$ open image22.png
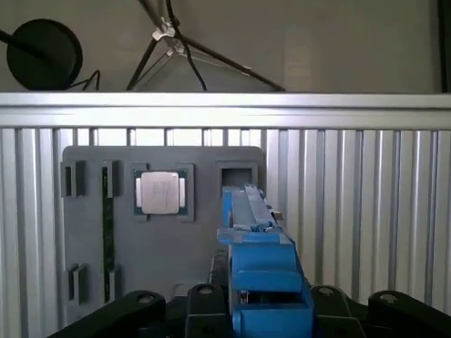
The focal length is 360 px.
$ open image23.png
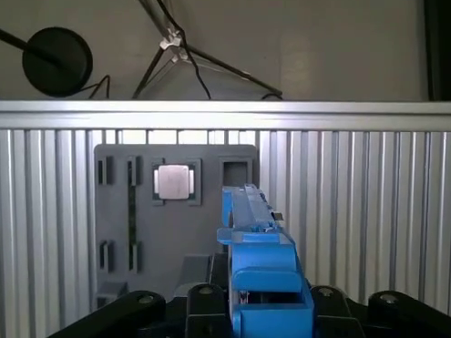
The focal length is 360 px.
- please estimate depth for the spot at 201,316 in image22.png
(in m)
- Its depth is about 0.098 metres.
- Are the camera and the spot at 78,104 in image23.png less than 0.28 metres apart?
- No
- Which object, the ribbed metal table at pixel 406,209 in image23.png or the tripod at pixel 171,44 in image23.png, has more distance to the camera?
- The tripod is further away.
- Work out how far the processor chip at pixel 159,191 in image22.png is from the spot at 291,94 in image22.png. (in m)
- roughly 0.167 metres
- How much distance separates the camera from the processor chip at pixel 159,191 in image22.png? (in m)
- The depth is 0.360 metres.
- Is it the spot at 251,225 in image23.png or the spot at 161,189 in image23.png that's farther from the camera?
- That's the spot at 161,189 in image23.png.
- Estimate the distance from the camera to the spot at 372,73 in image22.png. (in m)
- About 1.205 metres from the camera.
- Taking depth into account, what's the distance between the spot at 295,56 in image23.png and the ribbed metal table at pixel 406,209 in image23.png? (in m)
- About 0.935 metres, straight-line.
